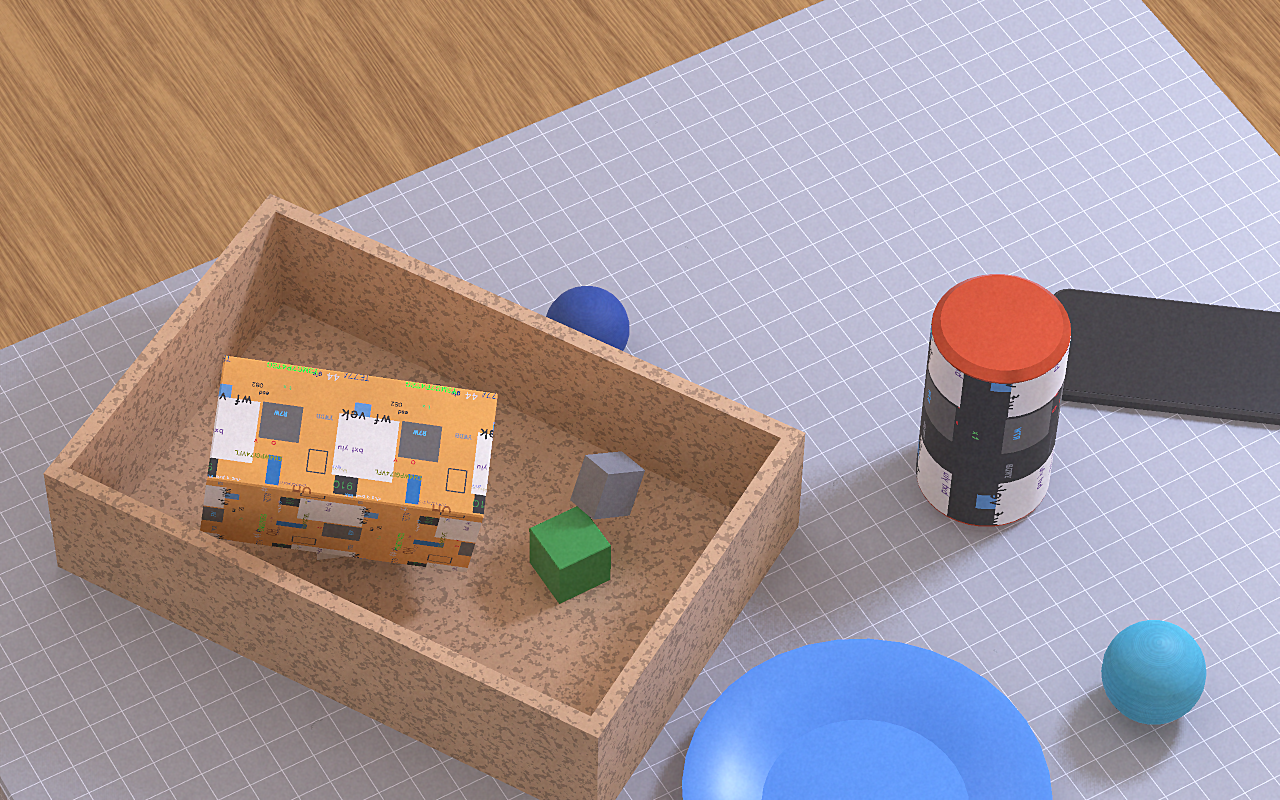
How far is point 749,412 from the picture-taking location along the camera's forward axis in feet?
6.86

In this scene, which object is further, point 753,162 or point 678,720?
point 753,162

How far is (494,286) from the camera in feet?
7.33

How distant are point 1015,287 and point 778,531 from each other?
165 mm

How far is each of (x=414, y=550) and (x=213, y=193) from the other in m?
1.09

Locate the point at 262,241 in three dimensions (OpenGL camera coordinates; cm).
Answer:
(-18.6, 7.8, -216.5)

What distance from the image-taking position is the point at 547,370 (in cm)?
214.2

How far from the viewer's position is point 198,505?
2.14 metres

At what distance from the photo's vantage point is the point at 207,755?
205.6cm

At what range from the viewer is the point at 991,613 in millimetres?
2114

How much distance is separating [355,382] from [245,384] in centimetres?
5.1

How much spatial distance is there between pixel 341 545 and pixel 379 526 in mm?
37

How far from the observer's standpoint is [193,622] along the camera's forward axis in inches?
82.39

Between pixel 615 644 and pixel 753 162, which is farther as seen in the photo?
pixel 753 162

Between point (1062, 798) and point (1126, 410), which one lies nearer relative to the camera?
point (1062, 798)

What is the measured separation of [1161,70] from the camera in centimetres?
233.3

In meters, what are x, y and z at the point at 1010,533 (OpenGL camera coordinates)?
(0.181, -0.065, -2.143)
